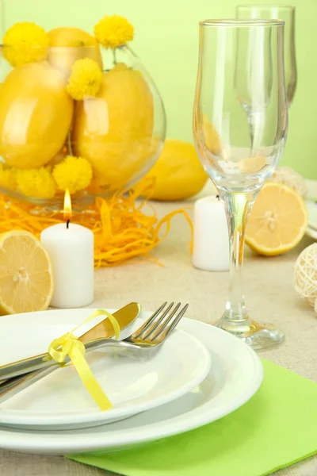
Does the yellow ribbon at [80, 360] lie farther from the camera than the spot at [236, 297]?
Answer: No.
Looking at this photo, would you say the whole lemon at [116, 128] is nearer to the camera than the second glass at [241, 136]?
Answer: No.
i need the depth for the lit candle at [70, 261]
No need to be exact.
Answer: The depth is 86 cm.
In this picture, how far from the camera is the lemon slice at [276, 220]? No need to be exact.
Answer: It's about 97 cm away.
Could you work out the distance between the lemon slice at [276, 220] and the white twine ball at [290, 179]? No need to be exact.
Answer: They're about 7 cm apart.
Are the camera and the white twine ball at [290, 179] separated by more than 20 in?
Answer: Yes.
